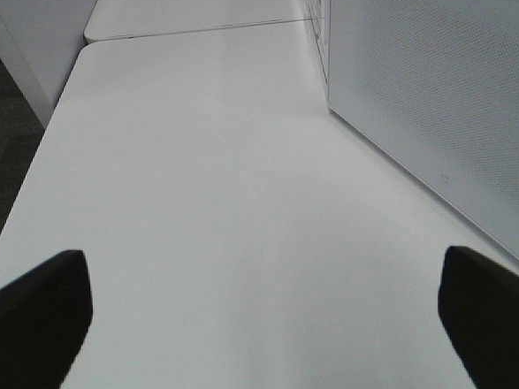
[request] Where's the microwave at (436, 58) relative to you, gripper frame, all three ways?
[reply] 14.0cm right, 2.8cm up and 25.6cm forward
